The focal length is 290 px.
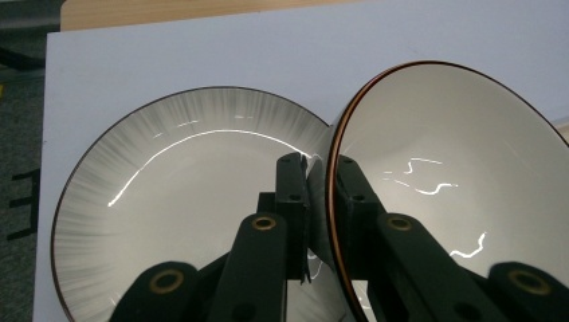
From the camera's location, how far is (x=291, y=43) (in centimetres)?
29.8

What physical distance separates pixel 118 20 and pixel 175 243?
0.27m

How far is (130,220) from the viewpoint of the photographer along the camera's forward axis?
182 millimetres

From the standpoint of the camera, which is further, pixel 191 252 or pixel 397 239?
pixel 191 252

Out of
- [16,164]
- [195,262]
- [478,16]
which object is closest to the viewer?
[195,262]

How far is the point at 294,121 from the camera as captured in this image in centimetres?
21.7

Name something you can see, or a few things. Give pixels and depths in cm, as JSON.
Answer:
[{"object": "plate", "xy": [167, 195], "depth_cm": 19.6}]

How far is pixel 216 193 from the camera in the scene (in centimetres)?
20.2

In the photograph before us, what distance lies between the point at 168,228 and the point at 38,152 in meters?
1.00

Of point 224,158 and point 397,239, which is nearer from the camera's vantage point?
point 397,239

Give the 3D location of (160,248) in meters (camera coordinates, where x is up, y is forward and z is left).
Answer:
(-0.054, 0.179, 0.077)

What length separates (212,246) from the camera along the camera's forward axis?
0.603 ft

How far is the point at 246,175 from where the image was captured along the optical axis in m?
0.21

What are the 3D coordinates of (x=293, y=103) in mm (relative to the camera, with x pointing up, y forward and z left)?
(42, 215, -6)

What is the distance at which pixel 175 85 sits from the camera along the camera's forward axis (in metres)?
0.25

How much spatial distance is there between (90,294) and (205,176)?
0.09 m

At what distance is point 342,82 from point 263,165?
0.12 meters

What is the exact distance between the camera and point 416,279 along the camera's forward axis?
0.05 metres
